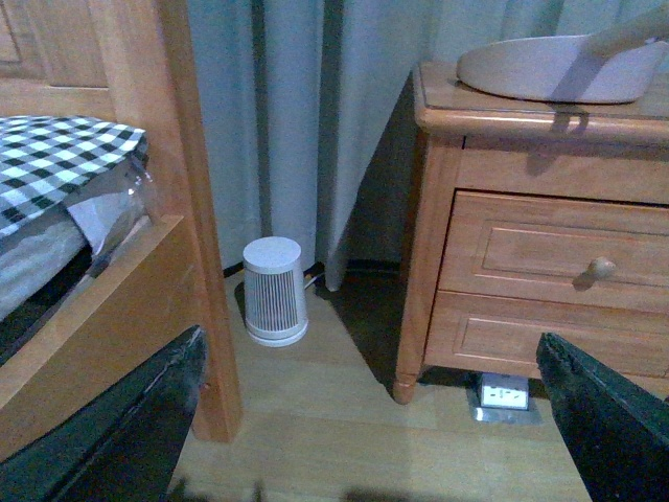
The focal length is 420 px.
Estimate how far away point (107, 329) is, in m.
0.307
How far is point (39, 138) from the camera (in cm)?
32.6
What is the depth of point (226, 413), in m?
0.598
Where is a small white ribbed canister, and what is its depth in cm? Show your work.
Pixel: (275, 288)
Edge pixels: (245, 292), (304, 290)
Apparent size = √((304 - 245)² + (292 - 290)²) = 59 px
True size ≈ 11.9 cm
Depth = focal length · true size / apparent size = 420 · 11.9 / 59 = 84.7 cm
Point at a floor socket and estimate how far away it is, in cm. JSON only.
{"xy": [501, 395], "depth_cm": 67.9}
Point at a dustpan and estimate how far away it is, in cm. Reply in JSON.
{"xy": [555, 68], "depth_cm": 43.4}
